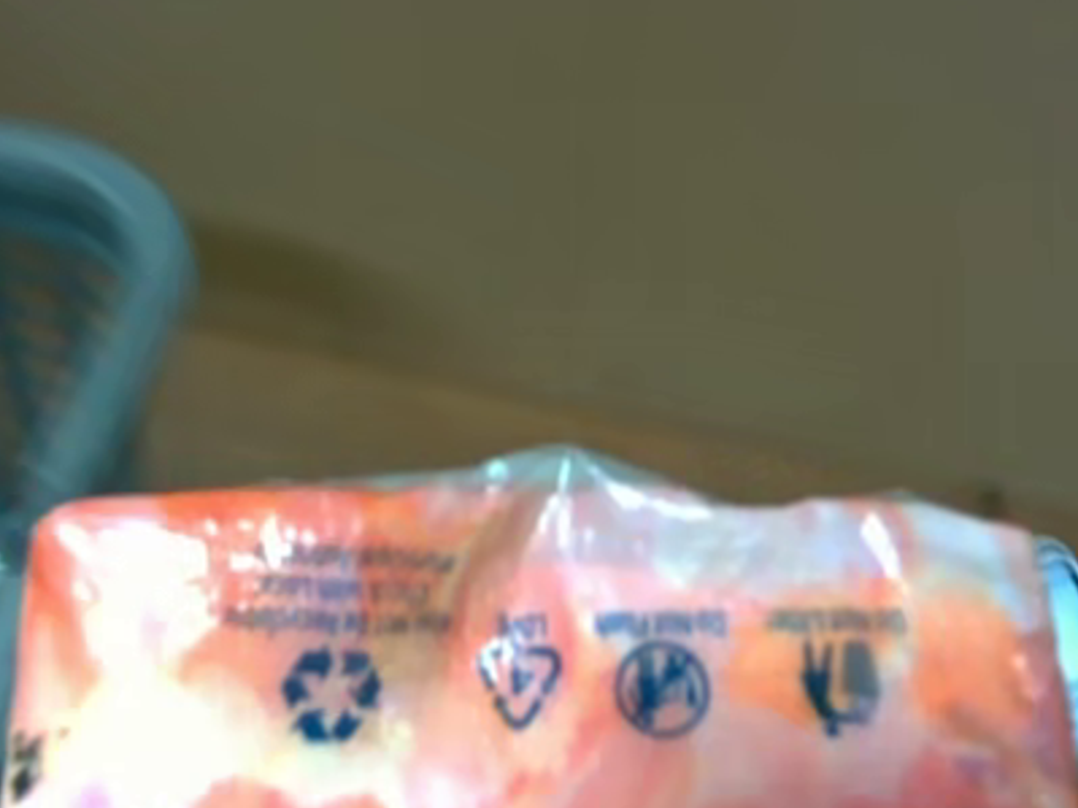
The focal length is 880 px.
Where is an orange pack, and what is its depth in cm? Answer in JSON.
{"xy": [522, 676], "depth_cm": 5.8}
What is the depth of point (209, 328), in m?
0.653
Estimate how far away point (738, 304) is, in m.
0.586
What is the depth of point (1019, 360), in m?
0.593
